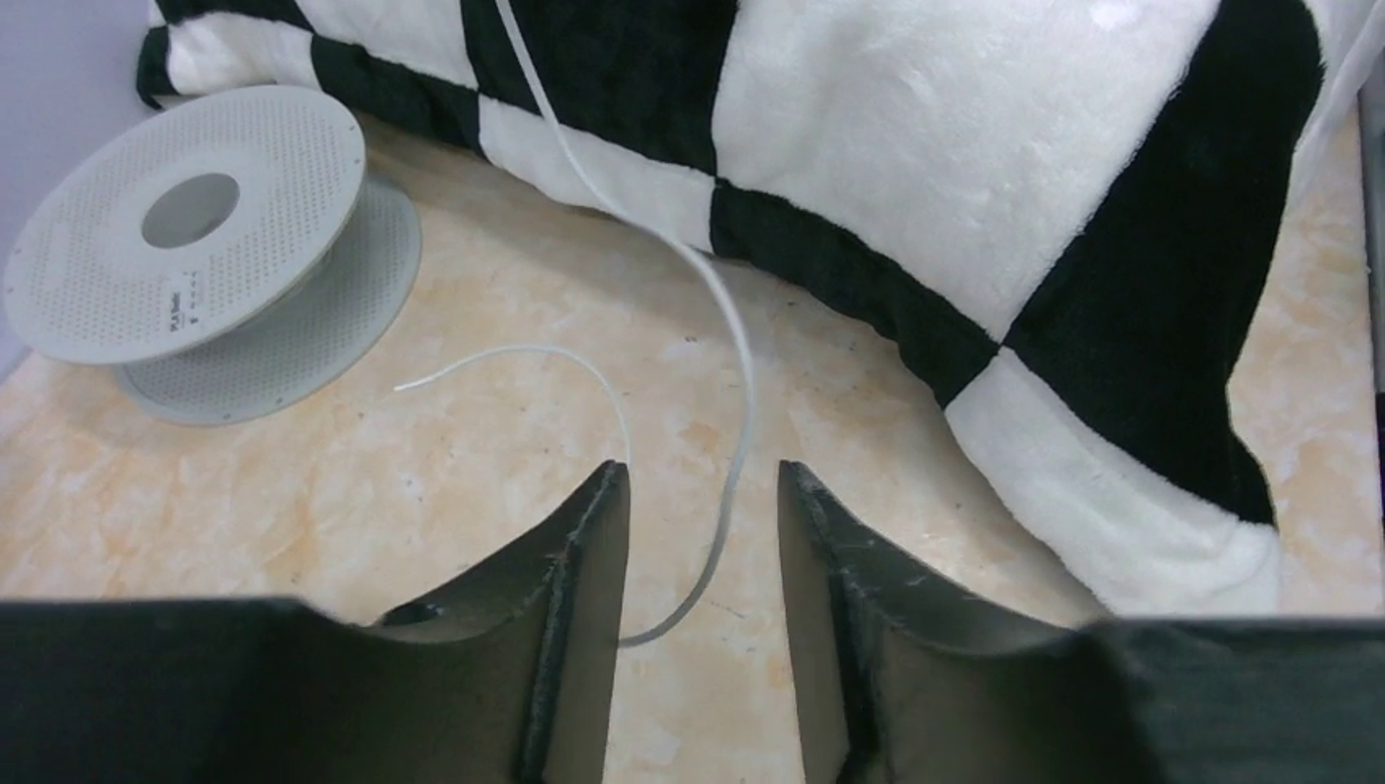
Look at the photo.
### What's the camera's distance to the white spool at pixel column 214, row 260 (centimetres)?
35 cm

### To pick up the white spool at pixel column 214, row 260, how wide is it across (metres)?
0.17 m

